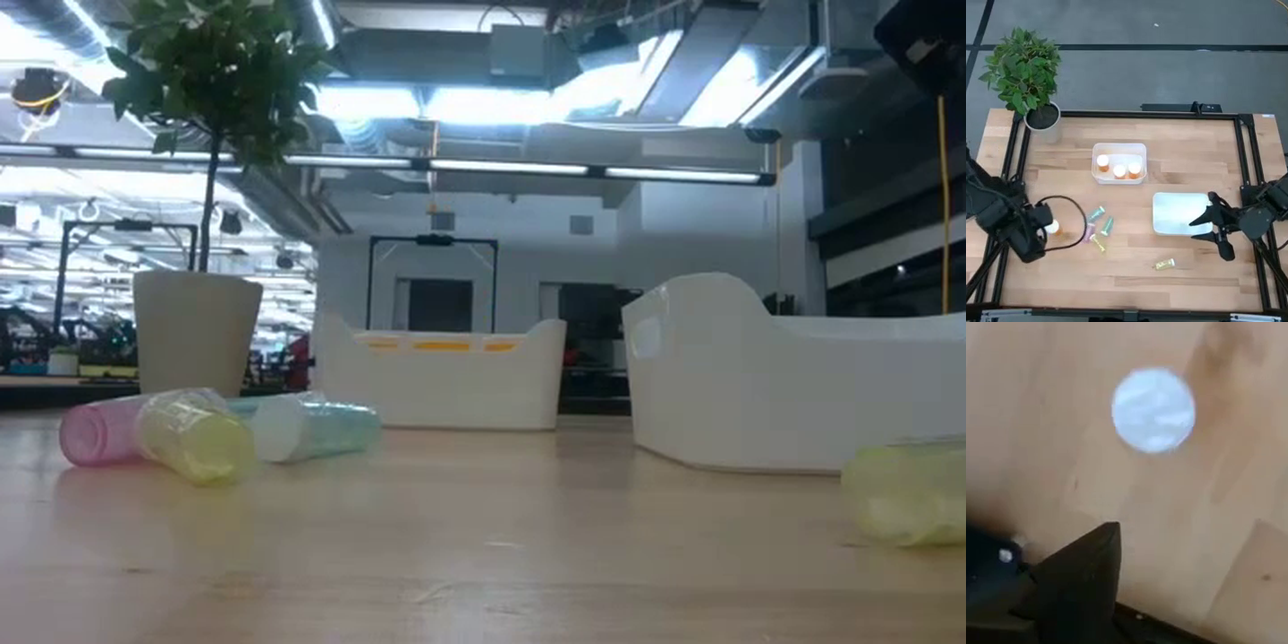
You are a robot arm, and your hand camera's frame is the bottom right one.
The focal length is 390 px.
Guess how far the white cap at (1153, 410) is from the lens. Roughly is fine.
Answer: It's roughly 0.21 metres from the lens.
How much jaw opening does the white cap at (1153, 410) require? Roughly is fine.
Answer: Probably around 0.04 metres.
